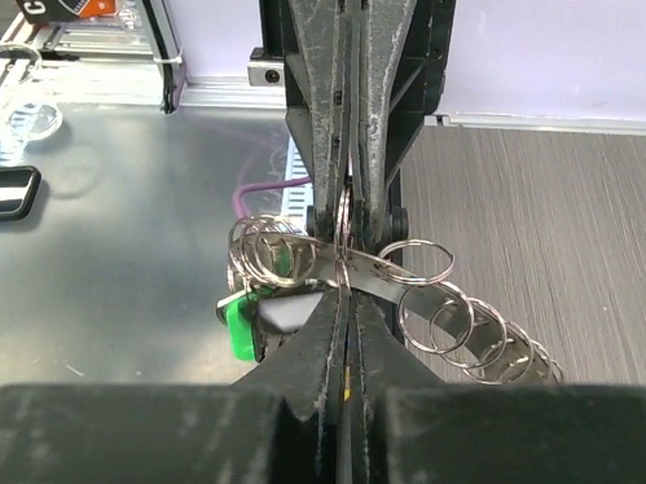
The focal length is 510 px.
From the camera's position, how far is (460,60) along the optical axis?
67.6 cm

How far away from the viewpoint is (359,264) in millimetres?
153

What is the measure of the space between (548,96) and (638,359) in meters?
0.400

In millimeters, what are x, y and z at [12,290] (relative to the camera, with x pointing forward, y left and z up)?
(553, 328, -51)

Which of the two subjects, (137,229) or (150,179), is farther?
(150,179)

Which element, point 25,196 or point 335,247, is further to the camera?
point 25,196

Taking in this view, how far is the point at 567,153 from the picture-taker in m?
0.651

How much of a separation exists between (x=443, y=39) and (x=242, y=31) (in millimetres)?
541

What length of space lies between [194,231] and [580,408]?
583 mm

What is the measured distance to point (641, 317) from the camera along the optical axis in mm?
516

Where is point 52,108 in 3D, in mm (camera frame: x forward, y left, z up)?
(697, 360, 179)

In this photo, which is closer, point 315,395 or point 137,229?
point 315,395

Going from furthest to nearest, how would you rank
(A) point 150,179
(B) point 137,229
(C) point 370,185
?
(A) point 150,179 → (B) point 137,229 → (C) point 370,185

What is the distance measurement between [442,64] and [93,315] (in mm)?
466

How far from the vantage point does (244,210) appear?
607mm

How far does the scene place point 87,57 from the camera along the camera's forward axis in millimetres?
781

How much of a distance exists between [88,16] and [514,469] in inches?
37.34

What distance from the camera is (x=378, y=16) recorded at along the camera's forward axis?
145 mm

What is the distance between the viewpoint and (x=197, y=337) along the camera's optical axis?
51.8 centimetres

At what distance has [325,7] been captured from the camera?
147mm

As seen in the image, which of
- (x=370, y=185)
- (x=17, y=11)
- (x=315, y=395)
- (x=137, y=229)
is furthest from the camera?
(x=17, y=11)

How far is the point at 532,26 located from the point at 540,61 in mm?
56

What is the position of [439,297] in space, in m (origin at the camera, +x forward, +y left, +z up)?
(0.162, -0.038, -0.018)
